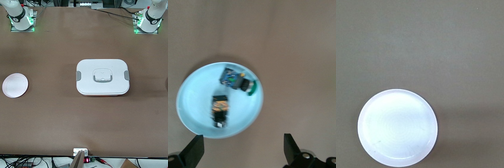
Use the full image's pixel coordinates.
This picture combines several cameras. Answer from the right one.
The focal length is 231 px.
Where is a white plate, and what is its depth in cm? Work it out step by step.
Pixel: (398, 126)
Opposite edges: (357, 128), (437, 128)
Size in the image = 437 - 357 = 80 px
Actual size ≈ 18.6 cm
Distance = focal length * actual size / size in the image = 231 * 18.6 / 80 = 53.7 cm
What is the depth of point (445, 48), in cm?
51.8
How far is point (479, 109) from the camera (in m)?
0.541
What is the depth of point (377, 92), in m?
0.535
